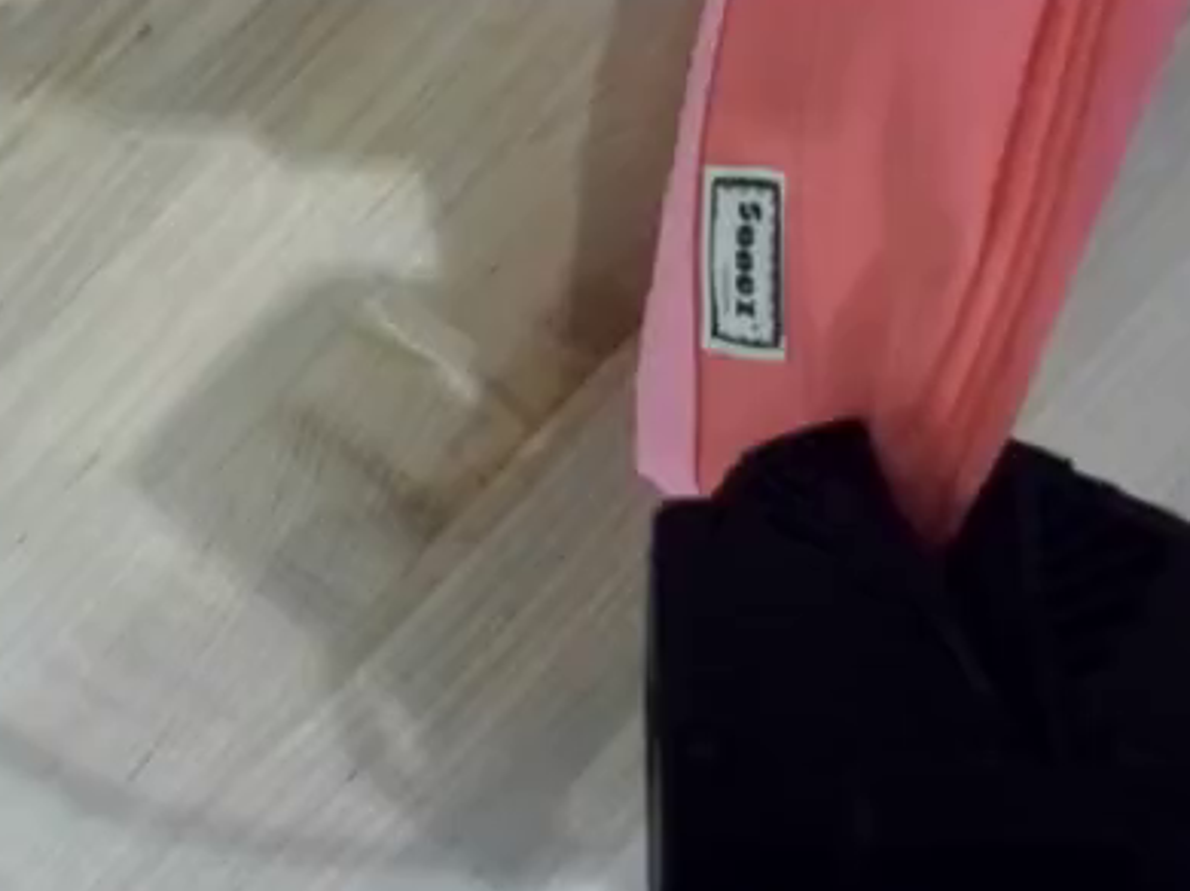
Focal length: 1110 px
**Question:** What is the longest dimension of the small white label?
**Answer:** I make the small white label about 3.3 cm.

